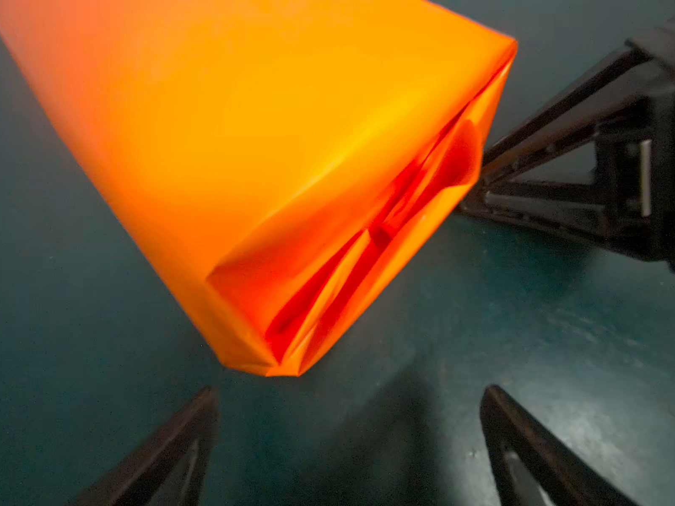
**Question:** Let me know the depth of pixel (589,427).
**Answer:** 112 millimetres

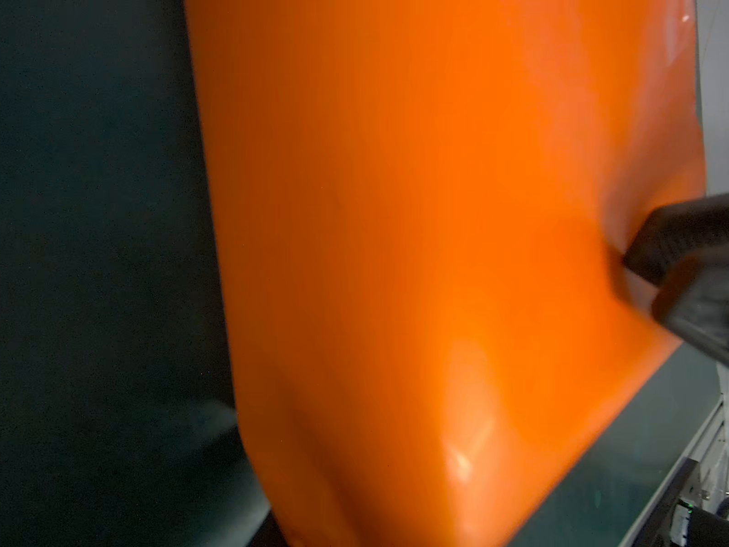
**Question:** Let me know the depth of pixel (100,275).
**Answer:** 75 millimetres

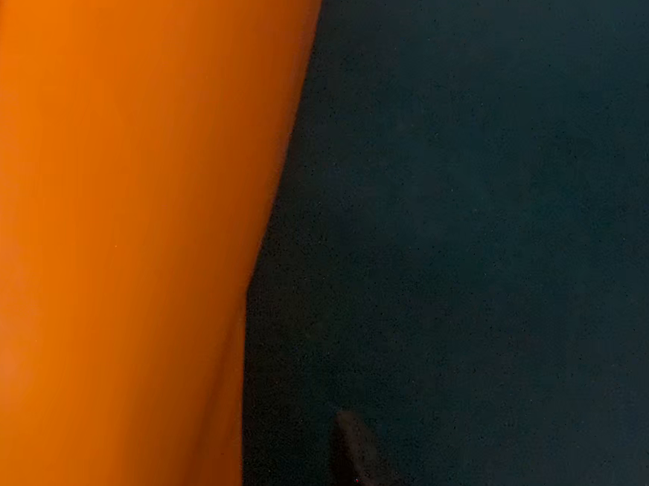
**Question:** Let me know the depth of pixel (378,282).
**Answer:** 119 millimetres

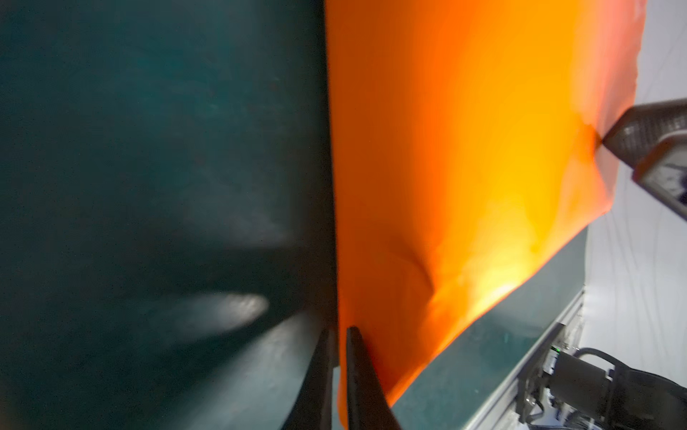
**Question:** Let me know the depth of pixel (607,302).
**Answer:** 509 millimetres

